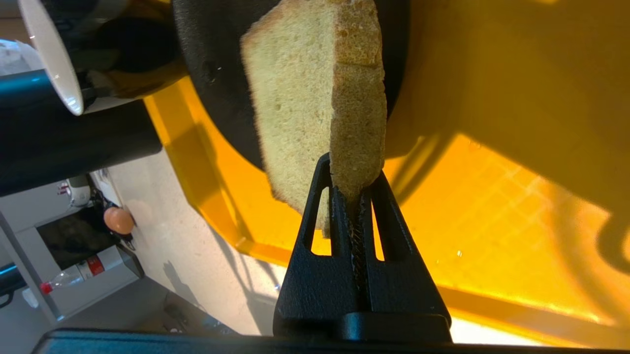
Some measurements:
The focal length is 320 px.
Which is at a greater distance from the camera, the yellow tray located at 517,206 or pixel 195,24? Pixel 195,24
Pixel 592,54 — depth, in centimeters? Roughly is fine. 11 centimeters
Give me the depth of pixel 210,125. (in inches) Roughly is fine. 12 inches
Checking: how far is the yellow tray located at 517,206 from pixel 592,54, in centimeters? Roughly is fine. 7 centimeters
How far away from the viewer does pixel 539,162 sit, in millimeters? 128 millimeters
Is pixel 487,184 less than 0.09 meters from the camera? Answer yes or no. No
